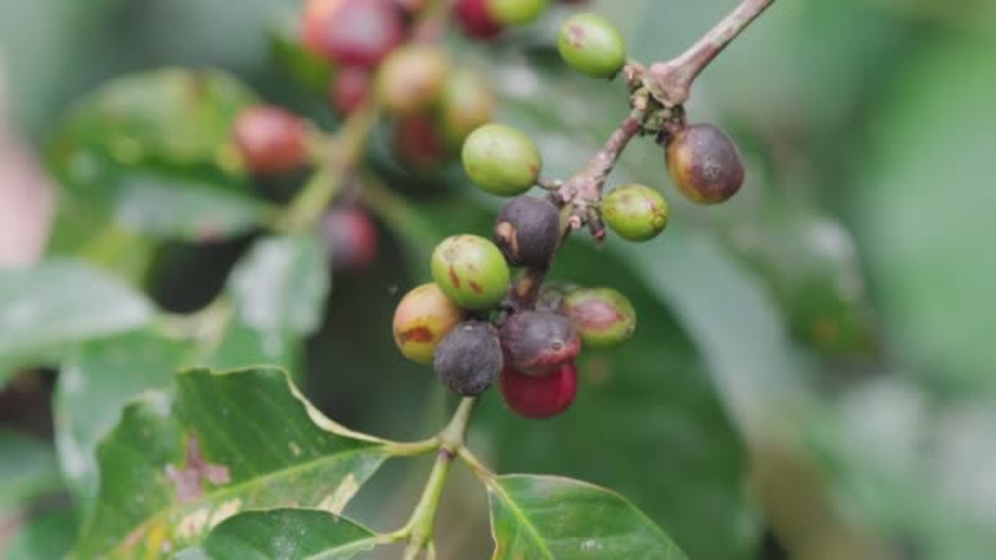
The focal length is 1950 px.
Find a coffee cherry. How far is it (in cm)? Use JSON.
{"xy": [423, 321], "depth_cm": 33.0}
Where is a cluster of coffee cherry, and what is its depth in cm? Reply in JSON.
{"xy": [531, 236], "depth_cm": 31.6}
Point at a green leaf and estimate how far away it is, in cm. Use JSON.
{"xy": [154, 159], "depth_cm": 46.6}
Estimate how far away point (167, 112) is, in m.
0.497
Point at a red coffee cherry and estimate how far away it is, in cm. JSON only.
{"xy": [705, 164], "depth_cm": 32.9}
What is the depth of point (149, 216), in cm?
46.3
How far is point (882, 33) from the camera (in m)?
0.605
